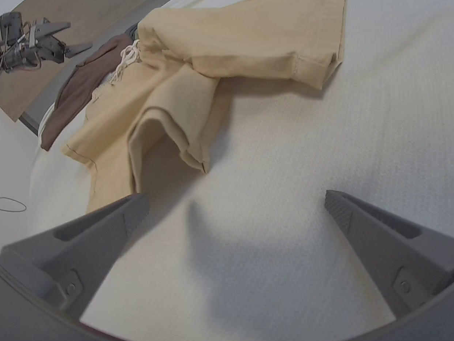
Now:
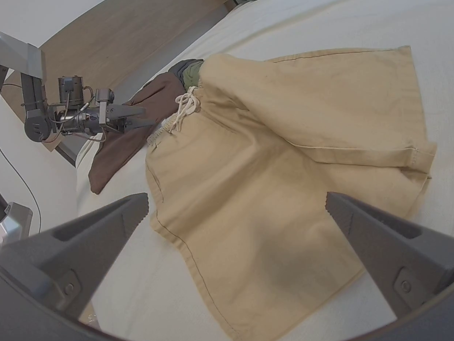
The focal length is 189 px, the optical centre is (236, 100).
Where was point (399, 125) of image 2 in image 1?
[311, 42]
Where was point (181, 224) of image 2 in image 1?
[89, 152]
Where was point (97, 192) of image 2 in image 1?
[47, 148]
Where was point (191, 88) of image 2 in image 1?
[135, 42]
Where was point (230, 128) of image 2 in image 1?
[154, 67]
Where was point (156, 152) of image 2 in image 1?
[96, 102]
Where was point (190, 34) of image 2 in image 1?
[155, 2]
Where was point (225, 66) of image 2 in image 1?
[163, 14]
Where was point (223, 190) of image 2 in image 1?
[127, 115]
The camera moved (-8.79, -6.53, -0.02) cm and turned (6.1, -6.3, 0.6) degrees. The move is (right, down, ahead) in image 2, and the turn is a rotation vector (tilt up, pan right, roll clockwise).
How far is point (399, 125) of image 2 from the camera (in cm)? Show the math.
In image 1: (311, 42)
Lens distortion: too large to triangulate
Depth by eye ≈ 16.5 cm
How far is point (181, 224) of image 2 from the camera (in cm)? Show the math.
In image 1: (89, 152)
Lens distortion: too large to triangulate
Depth by eye ≈ 19.9 cm
